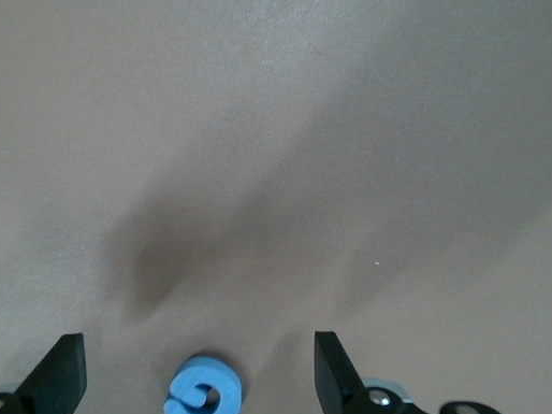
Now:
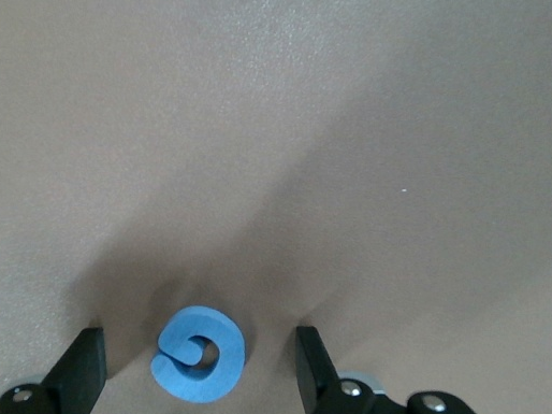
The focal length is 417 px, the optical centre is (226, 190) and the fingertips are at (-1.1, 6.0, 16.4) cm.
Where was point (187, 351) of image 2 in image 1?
[193, 396]
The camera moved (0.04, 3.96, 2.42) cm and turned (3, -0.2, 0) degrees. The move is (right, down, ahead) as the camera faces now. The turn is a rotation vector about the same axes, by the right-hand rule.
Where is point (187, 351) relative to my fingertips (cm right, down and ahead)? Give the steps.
Match in image 1: (193, 396)
Lens distortion: small
With the camera's turn undone = (193, 396) rotated by (-3, 0.2, 0) degrees = (194, 424)
Shift in y = 424 - 351 = 73 px
Pixels from centre = 424 - 190 = 234 px
Depth = (focal length × move down - pixels from centre × move ahead) / shift = (417 × 3.96 - 234 × 2.42) / 73 = (1651.32 - 566.28) / 73 = 1085.04 / 73 = 14.9 cm
Right of the camera = (x - centre x) × depth / focal length = (187 - 226) × 14.9 / 417 = -1.4 cm
Down from the camera = (y - centre y) × depth / focal length = (351 - 190) × 14.9 / 417 = 5.8 cm
From the fingertips = (right, down, depth) - fingertips = (-1.4, 5.8, 14.9) - (-1.1, 6.0, 16.4) = (-0.3, -0.2, -1.5) cm
Is that point where the fingertips would close? yes
